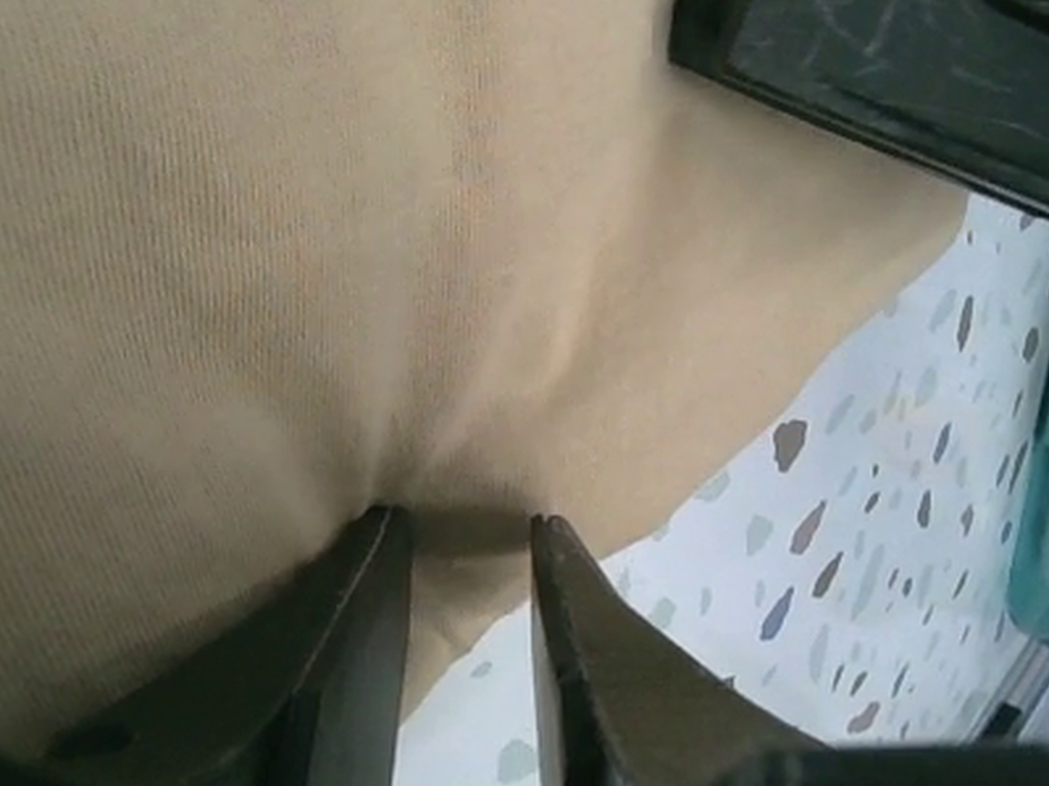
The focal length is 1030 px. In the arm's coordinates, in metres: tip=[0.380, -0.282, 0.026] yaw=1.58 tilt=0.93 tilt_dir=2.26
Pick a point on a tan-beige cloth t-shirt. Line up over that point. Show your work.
Tan-beige cloth t-shirt: pixel (193, 161)
Spot straight below the gripper: (443, 519)
Error right in the picture ≈ -0.041 m
Error up in the picture ≈ 0.057 m
Picture right, in the arm's axes = (cos(yaw), sin(yaw)) = (cos(1.58), sin(1.58)) = (-0.009, 1.000)
Picture up, in the arm's axes = (-sin(yaw), cos(yaw)) = (-1.000, -0.009)
Move = error right · picture right + error up · picture up = -0.041 · (-0.009, 1.000) + 0.057 · (-1.000, -0.009) = (-0.057, -0.042) m
Goal = tip + move = (0.380, -0.282) + (-0.057, -0.042) = (0.323, -0.324) m
Distance to move = √((-0.057)² + (-0.042)²) = 0.071 m
Lined up before moving (within 0.02 m)? 0.071 ≥ 0.02, so no
